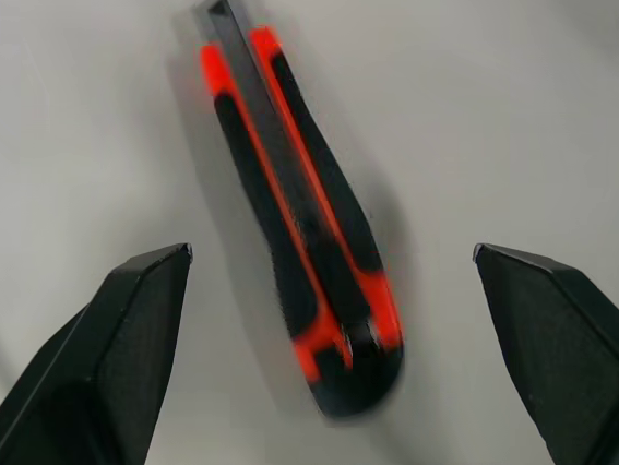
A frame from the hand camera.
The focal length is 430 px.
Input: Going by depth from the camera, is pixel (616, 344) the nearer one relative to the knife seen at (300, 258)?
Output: yes
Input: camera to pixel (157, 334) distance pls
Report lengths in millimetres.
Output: 80 millimetres
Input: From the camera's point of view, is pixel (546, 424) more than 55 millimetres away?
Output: yes
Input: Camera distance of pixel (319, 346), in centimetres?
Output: 13.6 centimetres
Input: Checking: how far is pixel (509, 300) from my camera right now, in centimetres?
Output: 9.1 centimetres
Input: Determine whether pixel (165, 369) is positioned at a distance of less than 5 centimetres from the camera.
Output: no
